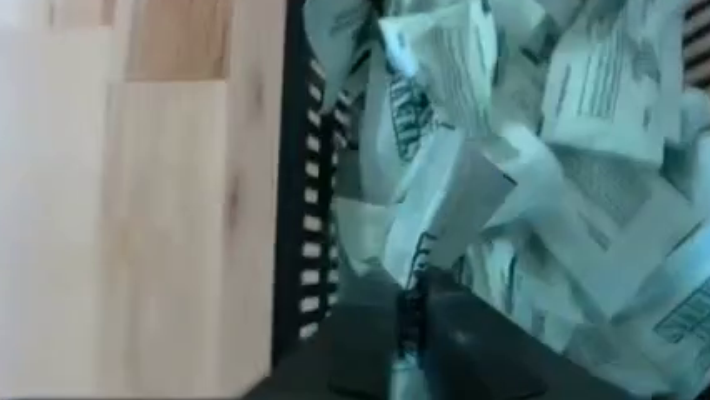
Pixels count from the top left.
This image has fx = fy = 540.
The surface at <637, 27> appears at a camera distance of 124mm.
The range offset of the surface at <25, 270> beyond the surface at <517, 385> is 130mm.
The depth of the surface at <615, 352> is 115mm.
